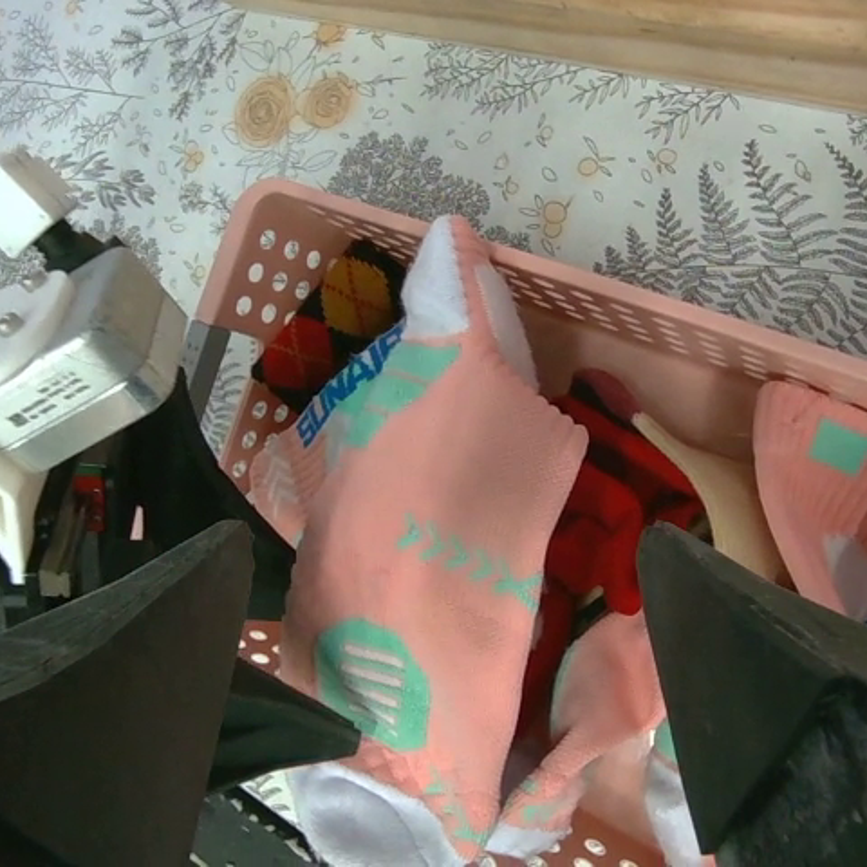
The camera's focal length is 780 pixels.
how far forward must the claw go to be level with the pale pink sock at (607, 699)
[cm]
2.0 cm
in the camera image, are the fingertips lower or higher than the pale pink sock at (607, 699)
higher
